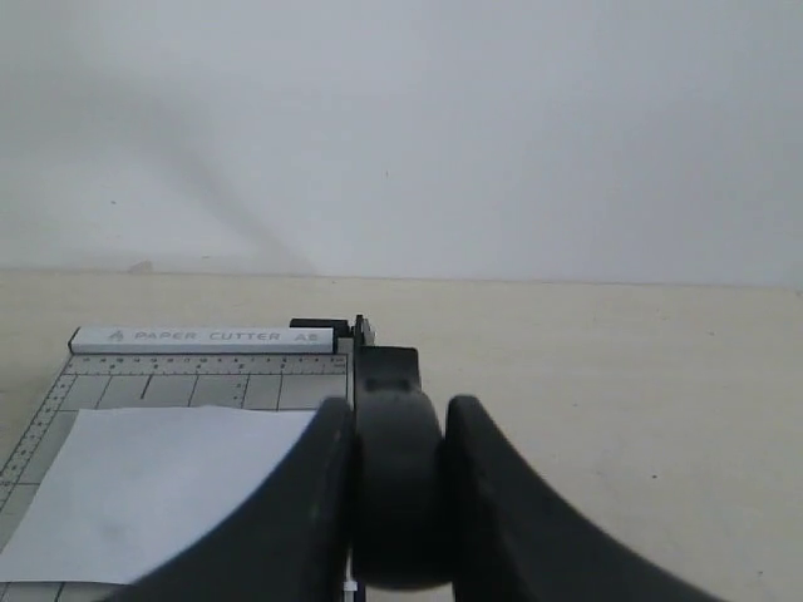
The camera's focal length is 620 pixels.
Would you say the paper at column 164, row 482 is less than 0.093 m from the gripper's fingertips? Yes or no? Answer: No
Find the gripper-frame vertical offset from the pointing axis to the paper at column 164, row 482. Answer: Down by 0.131 m
